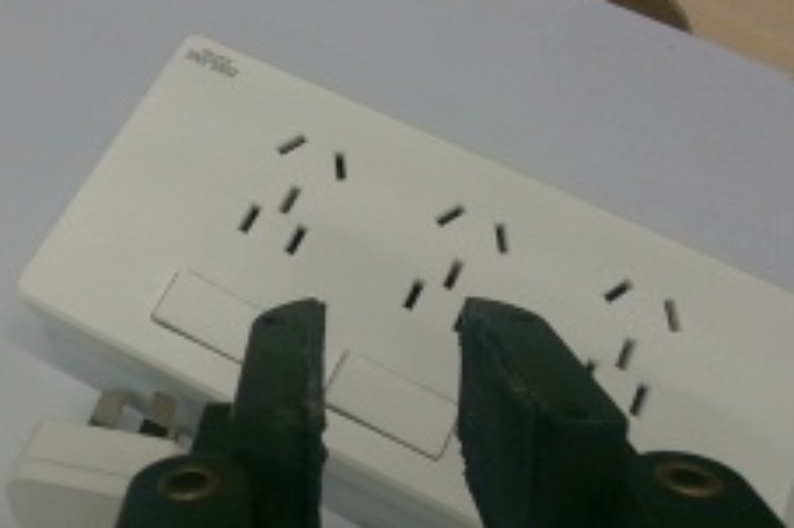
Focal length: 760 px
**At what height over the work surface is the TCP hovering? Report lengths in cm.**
The drop is 8 cm.

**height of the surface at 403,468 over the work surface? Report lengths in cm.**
Its height is 2 cm.

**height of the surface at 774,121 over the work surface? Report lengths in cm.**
It's 0 cm up.

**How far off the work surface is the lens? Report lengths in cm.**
The camera is at 19 cm.

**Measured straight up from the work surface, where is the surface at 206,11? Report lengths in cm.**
It's 0 cm up.

